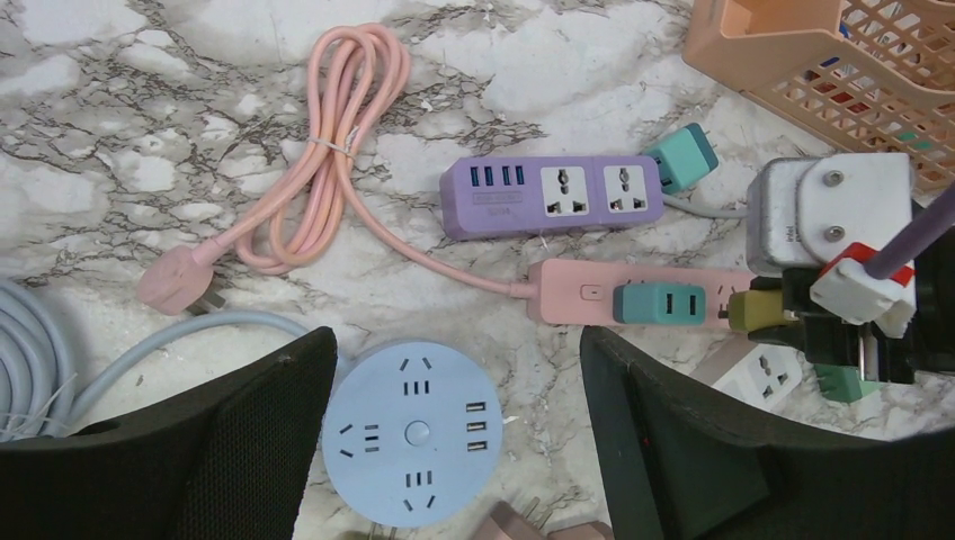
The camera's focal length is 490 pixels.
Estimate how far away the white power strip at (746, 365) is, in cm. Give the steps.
Actual size ~ 6.8 cm
Edge pixels: (715, 352), (795, 387)
Size in the image = sqrt((795 - 715)**2 + (387 - 352)**2) = 87 px
Depth = focal length * actual size / size in the image = 490 * 6.8 / 87 = 38.3 cm
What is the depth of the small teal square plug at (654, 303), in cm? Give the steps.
Actual size ~ 5.6 cm
Edge pixels: (614, 303), (705, 303)
Size in the image = 705 - 614 = 91 px
Depth = focal length * actual size / size in the image = 490 * 5.6 / 91 = 30.2 cm
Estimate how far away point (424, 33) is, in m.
0.339
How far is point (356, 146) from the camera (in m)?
0.301
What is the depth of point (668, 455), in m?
0.085
